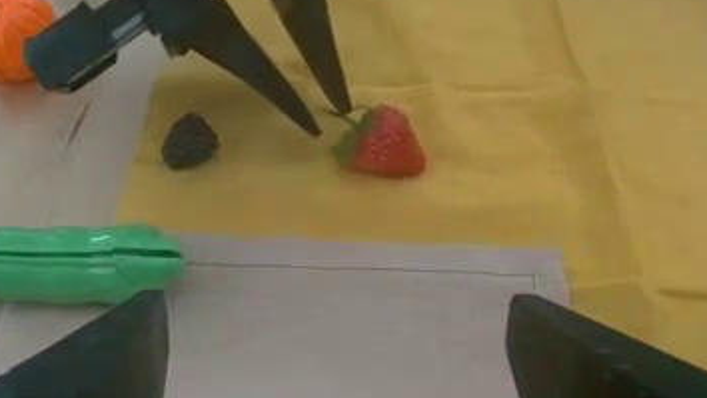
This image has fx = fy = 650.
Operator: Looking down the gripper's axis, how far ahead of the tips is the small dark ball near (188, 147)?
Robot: Roughly 20.0 cm.
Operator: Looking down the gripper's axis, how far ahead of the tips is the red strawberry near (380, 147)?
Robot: Roughly 18.7 cm.
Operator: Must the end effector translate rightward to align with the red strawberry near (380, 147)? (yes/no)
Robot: Yes.
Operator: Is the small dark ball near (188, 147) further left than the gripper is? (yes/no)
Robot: Yes.
